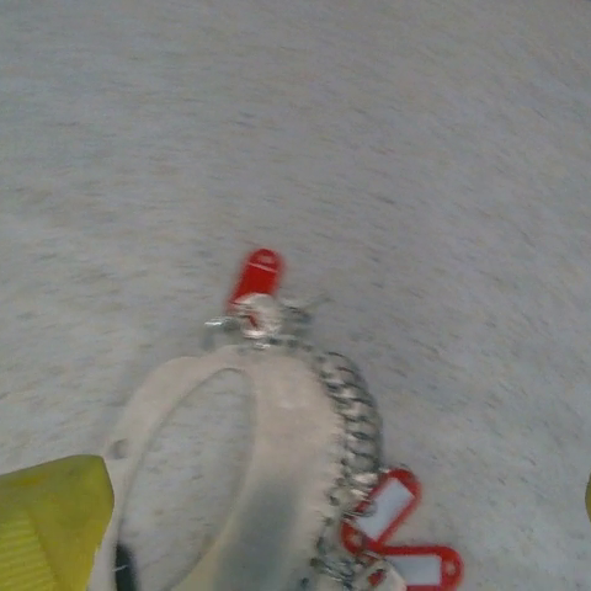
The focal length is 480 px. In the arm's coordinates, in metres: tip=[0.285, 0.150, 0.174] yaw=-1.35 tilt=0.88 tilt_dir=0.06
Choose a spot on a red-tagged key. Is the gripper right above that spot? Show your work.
Red-tagged key: pixel (394, 498)
Spot straight below the gripper: (283, 496)
Error right in the image ≈ 0.056 m
Error up in the image ≈ 0.000 m
Image right, in the arm's axes = (cos(yaw), sin(yaw)) = (cos(-1.35), sin(-1.35)) = (0.219, -0.976)
Image up, in the arm's axes = (-sin(yaw), cos(yaw)) = (0.976, 0.219)
Move = error right * image right + error up * image up = 0.056 * (0.219, -0.976) + 0.000 * (0.976, 0.219) = (0.012, -0.055) m
New position = tip + move = (0.285, 0.150) + (0.012, -0.055) = (0.297, 0.095) m
Distance to move = sqrt(0.012^2 + (-0.055)^2) = 0.056 m
Lined up (within 0.02 m)? 0.056 >= 0.02, so no
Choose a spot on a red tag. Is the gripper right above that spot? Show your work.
Red tag: pixel (427, 566)
Spot straight below the gripper: (283, 496)
Error right in the image ≈ 0.074 m
Error up in the image ≈ -0.033 m
Image right, in the arm's axes = (cos(yaw), sin(yaw)) = (cos(-1.35), sin(-1.35)) = (0.219, -0.976)
Image up, in the arm's axes = (-sin(yaw), cos(yaw)) = (0.976, 0.219)
Move = error right * image right + error up * image up = 0.074 * (0.219, -0.976) + (-0.033) * (0.976, 0.219) = (-0.016, -0.079) m
New position = tip + move = (0.285, 0.150) + (-0.016, -0.079) = (0.269, 0.071) m
Distance to move = sqrt((-0.016)^2 + (-0.079)^2) = 0.081 m
Lined up (within 0.02 m)? 0.081 >= 0.02, so no
